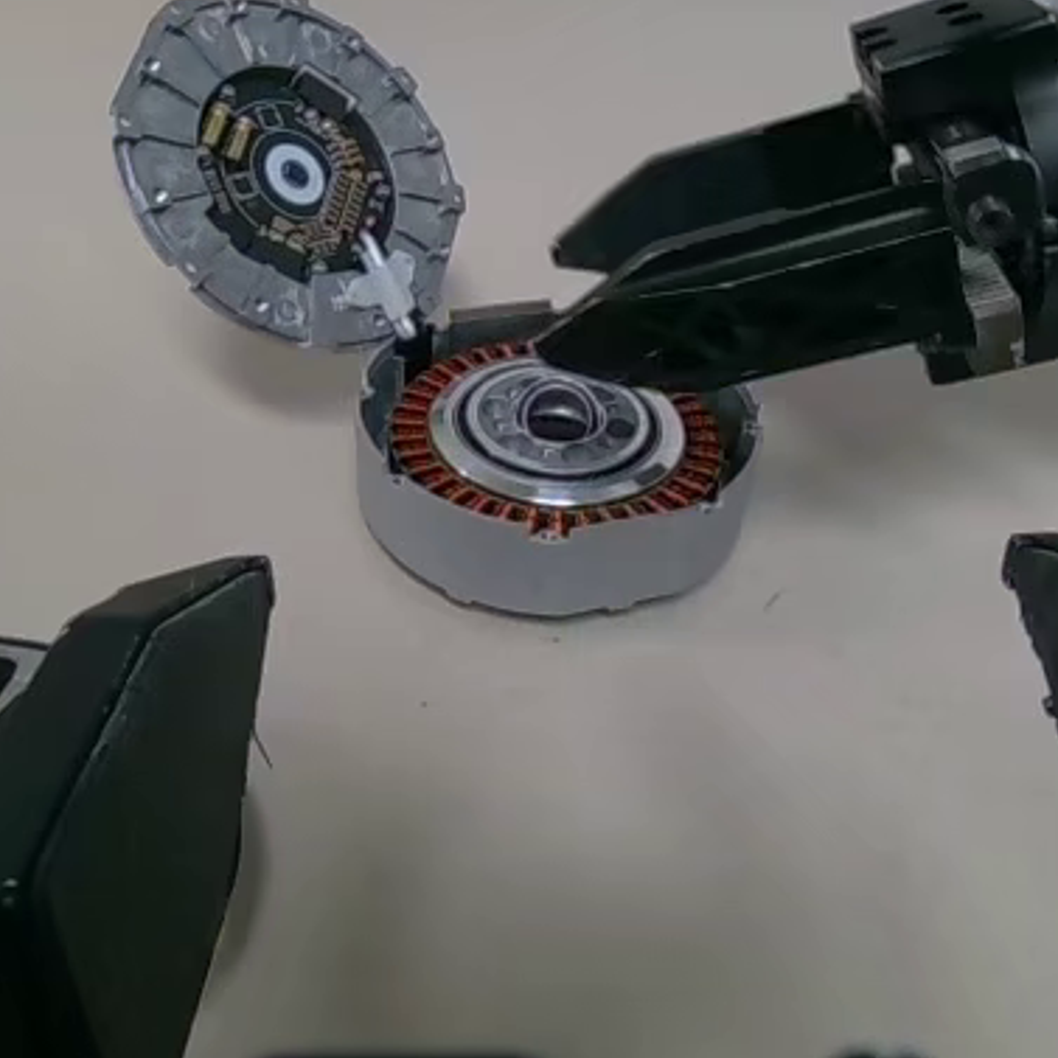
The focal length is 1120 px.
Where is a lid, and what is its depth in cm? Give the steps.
Position in the image: (282, 161)
Endpoints: (132, 67), (442, 274)
Size in the image = sqrt((442 - 132)**2 + (274 - 67)**2) = 373 px
Real size ~ 8.2 cm
Distance = focal length * real size / size in the image = 1120 * 8.2 / 373 = 24.6 cm
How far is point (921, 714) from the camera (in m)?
0.21
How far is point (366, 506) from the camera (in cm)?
23.1
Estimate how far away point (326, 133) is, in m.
0.26
